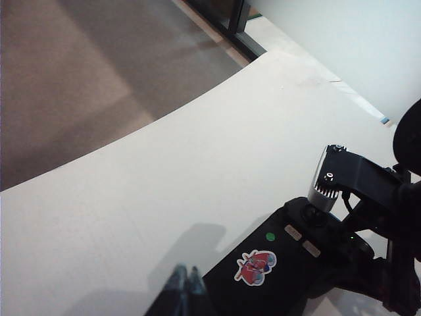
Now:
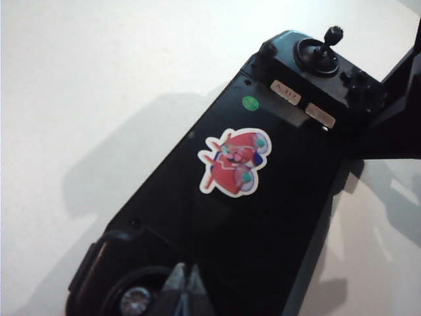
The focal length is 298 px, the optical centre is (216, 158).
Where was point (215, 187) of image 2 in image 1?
[241, 279]
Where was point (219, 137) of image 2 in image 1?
[249, 253]
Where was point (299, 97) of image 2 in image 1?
[301, 236]
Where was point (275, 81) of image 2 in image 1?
[288, 225]
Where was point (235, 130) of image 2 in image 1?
[258, 250]
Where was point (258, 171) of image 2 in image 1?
[265, 274]
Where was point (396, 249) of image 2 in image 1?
out of view
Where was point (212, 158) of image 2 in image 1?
[243, 263]
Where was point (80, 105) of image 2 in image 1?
[191, 221]
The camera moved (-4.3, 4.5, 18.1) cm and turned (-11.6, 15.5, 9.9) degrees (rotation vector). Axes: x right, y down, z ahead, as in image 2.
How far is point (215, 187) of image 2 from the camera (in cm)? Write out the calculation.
In image 1: (241, 279)
Lens distortion: small
With the camera's turn undone = (241, 279) rotated by (11.6, -15.5, -9.9) degrees = (175, 215)
Shift in x = 175 − 215 = -40 px
Pixels from centre = 175 − 216 = -41 px
Depth = (focal length × move right − pixels from centre × move ahead) / shift = (298 × (-4.3) − (-41) × 18.1) / (-40) = (-1281.4 − (-742.1)) / (-40) = -539.3 / (-40) = 13.5 cm
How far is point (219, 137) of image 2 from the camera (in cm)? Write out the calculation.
In image 1: (249, 253)
Lens distortion: small
With the camera's turn undone = (249, 253) rotated by (11.6, -15.5, -9.9) degrees = (178, 190)
Shift in y = 190 − 137 = 53 px
Pixels from centre = 190 − 158 = 32 px
Depth = (focal length × move down − pixels from centre × move ahead) / shift = (298 × 4.5 − 32 × 18.1) / 53 = (1341 − 579.2) / 53 = 761.8 / 53 = 14.4 cm
